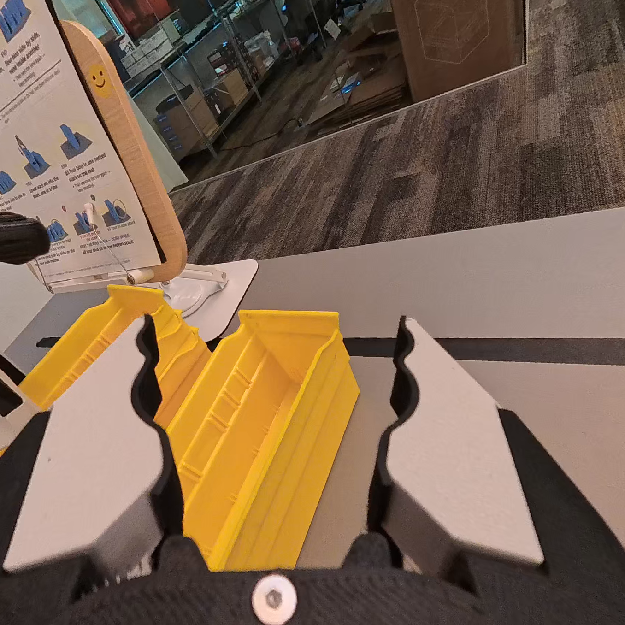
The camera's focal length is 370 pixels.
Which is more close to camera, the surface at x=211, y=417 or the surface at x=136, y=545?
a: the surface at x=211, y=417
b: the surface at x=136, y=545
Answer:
b
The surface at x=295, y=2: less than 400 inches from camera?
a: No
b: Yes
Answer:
b
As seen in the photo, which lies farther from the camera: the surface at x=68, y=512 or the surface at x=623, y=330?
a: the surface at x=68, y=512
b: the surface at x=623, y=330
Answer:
b
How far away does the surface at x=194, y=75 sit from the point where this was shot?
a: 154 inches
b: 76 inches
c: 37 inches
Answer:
a
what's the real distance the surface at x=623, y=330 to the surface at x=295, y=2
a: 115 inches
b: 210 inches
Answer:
b
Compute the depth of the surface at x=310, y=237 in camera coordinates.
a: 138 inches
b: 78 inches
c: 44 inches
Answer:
b
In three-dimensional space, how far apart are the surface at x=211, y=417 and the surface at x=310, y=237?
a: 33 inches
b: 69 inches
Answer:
b
